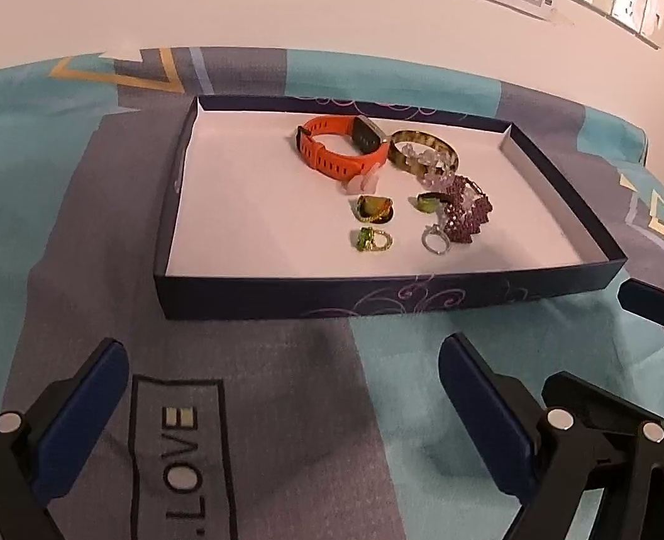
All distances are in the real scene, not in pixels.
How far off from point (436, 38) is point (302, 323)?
0.34 m

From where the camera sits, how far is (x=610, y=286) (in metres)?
0.24

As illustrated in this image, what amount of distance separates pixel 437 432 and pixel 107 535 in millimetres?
142

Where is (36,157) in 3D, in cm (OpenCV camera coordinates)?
(-23.4, -8.5, 23.2)

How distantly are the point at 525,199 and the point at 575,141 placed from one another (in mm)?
277

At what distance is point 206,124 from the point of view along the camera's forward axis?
27.8 centimetres

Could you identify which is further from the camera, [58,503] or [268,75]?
[268,75]

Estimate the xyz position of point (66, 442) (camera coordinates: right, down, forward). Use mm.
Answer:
(-56, 40, 64)

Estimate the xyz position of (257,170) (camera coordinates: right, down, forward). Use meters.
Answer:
(-0.051, -0.068, 0.257)

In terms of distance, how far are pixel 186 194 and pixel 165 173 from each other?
29 mm

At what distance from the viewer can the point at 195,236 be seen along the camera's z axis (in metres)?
0.21

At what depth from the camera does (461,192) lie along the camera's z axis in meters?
0.27

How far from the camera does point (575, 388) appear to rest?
117mm

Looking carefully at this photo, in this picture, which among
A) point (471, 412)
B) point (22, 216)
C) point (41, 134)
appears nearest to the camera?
point (471, 412)

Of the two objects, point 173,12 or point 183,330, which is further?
point 173,12

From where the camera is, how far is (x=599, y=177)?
1.203 ft

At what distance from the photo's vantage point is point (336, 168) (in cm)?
25.7

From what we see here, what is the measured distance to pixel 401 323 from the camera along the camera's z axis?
19.5 cm

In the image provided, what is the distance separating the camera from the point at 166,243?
0.17 meters

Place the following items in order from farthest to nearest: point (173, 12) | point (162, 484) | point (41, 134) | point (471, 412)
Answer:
1. point (173, 12)
2. point (41, 134)
3. point (162, 484)
4. point (471, 412)

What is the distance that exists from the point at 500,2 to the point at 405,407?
419 mm

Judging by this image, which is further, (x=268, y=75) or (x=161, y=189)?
(x=268, y=75)
